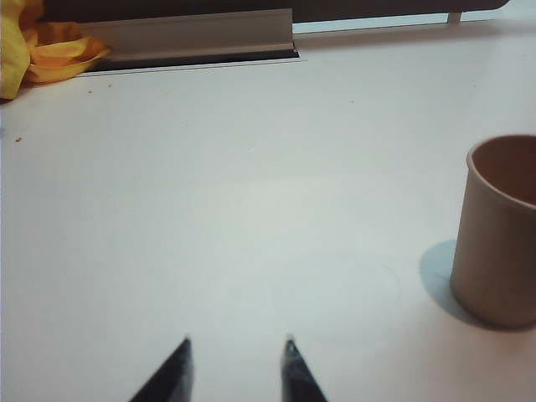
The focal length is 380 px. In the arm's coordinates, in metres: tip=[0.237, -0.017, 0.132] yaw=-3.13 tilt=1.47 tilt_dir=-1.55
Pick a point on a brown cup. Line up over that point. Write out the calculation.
Brown cup: at (494, 271)
Going straight down, the gripper lands: below the image
Offset right in the image ≈ 0.119 m
Offset up in the image ≈ 0.091 m
Image right, in the arm's axes = (cos(yaw), sin(yaw)) = (cos(-3.13), sin(-3.13)) = (-1.000, -0.012)
Image up, in the arm's axes = (-sin(yaw), cos(yaw)) = (0.012, -1.000)
Move = offset right * image right + offset up * image up = 0.119 * (-1.000, -0.012) + 0.091 * (0.012, -1.000) = (-0.118, -0.092) m
New position = tip + move = (0.237, -0.017) + (-0.118, -0.092) = (0.119, -0.109) m
Distance to move = sqrt((-0.118)^2 + (-0.092)^2) = 0.150 m
Already lined up (within 0.02 m)? 0.150 >= 0.02, so no
